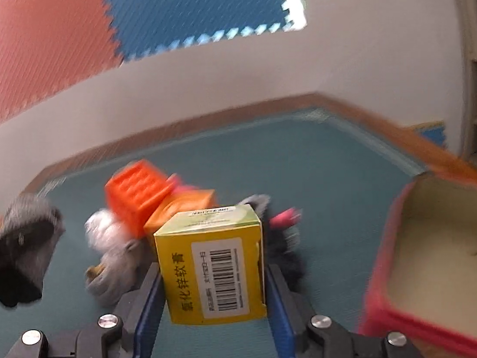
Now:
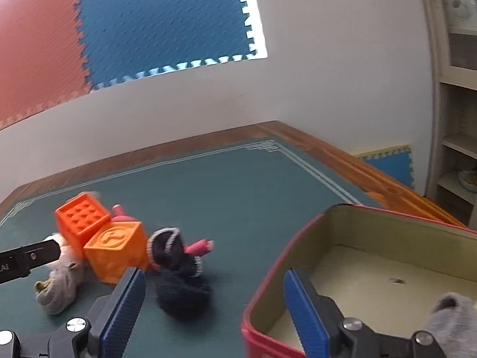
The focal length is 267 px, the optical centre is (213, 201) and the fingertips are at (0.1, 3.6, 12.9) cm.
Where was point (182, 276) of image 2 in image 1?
[277, 251]
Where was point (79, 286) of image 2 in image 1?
[138, 271]
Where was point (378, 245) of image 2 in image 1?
[455, 216]
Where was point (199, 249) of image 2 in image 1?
[284, 220]
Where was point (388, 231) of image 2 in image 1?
[465, 203]
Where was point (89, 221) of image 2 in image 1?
[149, 194]
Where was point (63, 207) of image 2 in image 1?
[115, 180]
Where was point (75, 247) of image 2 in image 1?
[131, 224]
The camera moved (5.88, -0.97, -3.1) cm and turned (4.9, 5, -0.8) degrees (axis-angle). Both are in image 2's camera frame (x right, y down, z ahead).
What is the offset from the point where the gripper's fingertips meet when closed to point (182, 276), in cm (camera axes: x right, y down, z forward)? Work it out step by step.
In image 1: (277, 251)
Lens distortion: small
Corrected for the turn = (277, 251) rotated by (-4.9, -5, 0.8) degrees = (253, 275)
Shift in x = 253 - 182 = 71 px
Pixels from centre = 253 - 213 = 40 px
Depth = (focal length * move right - pixels from centre * move ahead) / shift = (267 * 5.88 - 40 * (-3.1)) / 71 = (1569.96 - (-124)) / 71 = 1693.96 / 71 = 23.9 cm
Right of the camera ~ -2.9 cm
Down from the camera ~ 6.9 cm
Offset = (right, down, depth) - fingertips = (-2.9, 6.9, 23.9) - (0.1, 3.6, 12.9) = (-3.0, 3.3, 11.0) cm
Between the fingers? no
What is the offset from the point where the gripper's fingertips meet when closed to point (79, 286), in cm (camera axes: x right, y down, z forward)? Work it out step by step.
In image 1: (138, 271)
Lens distortion: too large to triangulate
Depth ~ 29.1 cm
Right of the camera ~ -16.7 cm
Down from the camera ~ 10.7 cm
Offset = (right, down, depth) - fingertips = (-16.7, 10.7, 29.1) - (0.1, 3.6, 12.9) = (-16.8, 7.1, 16.2) cm
Between the fingers? no
